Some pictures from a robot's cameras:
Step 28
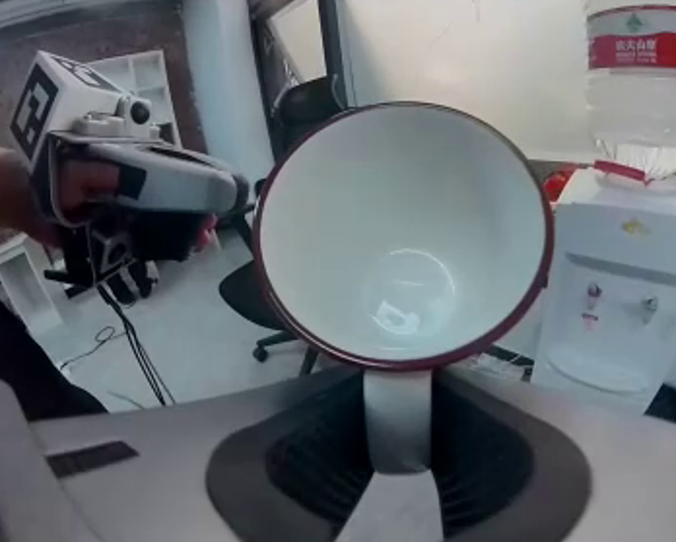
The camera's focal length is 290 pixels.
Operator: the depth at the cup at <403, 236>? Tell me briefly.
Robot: 10.3 cm or so.
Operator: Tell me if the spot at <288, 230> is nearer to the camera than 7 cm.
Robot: no
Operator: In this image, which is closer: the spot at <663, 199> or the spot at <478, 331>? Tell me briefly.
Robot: I'd say the spot at <478, 331>.
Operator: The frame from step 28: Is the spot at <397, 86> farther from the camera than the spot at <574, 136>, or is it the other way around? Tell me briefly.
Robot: Looks like the spot at <397, 86>.
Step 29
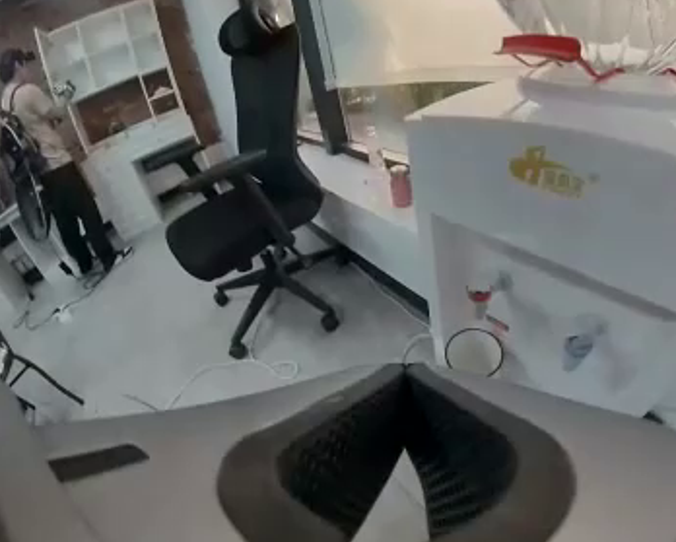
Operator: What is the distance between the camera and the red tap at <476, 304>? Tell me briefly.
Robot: It's 27.7 cm away.
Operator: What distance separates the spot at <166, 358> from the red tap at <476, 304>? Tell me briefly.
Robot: Around 144.8 cm.
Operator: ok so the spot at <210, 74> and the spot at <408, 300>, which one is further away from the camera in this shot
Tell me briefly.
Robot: The spot at <210, 74> is the more distant one.
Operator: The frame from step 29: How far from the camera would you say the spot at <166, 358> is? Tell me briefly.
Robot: 132.3 cm from the camera.
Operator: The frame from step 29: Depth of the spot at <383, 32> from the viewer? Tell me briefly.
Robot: Depth: 93.1 cm.
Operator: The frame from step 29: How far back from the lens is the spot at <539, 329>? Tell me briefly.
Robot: It's roughly 27.9 cm from the lens.
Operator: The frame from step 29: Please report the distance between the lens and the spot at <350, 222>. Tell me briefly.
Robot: Looks like 124.3 cm.
